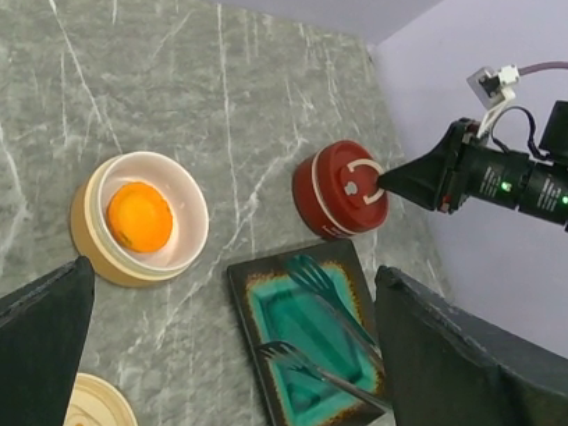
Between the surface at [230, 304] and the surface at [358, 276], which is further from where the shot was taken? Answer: The farther one is the surface at [358, 276].
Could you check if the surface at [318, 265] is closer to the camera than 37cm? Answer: nope
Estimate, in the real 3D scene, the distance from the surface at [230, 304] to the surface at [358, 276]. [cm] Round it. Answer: Somewhere around 19cm.
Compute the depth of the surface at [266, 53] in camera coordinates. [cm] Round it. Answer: Somewhere near 74cm.
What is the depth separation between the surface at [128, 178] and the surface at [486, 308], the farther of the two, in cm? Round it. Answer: 41cm more distance.
